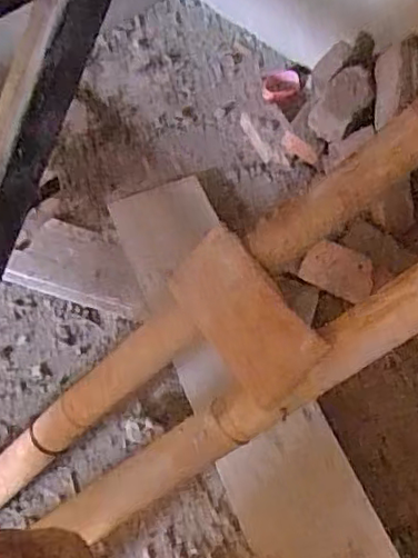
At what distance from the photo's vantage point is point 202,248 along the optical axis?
31.16 inches

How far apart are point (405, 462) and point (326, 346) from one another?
535mm

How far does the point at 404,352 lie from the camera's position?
117.6 cm

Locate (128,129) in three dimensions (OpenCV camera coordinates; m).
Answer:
(-0.182, -0.340, 1.572)

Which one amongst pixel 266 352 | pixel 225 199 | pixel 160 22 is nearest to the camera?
pixel 266 352

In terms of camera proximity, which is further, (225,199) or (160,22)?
(160,22)

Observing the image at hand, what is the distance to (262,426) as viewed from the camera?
0.73 meters

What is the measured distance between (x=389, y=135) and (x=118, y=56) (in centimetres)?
114.2

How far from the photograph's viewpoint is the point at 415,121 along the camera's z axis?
2.298 feet

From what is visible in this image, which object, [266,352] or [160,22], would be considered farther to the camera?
[160,22]

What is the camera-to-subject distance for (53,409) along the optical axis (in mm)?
907

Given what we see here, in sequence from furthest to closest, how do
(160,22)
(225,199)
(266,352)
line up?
(160,22) → (225,199) → (266,352)

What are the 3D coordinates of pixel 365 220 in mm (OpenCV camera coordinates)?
(320, -116, 1347)

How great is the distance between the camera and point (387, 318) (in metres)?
0.68

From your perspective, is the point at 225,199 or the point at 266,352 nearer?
the point at 266,352

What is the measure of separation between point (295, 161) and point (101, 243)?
0.47 metres

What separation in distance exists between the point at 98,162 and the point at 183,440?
3.043 ft

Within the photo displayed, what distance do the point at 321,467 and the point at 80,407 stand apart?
427mm

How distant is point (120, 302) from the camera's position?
128.2 cm

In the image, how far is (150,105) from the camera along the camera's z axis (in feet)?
5.21

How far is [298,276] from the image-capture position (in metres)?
1.29

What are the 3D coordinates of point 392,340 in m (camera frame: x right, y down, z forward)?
(0.193, 0.066, 0.681)

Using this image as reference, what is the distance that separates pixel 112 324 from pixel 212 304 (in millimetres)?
547
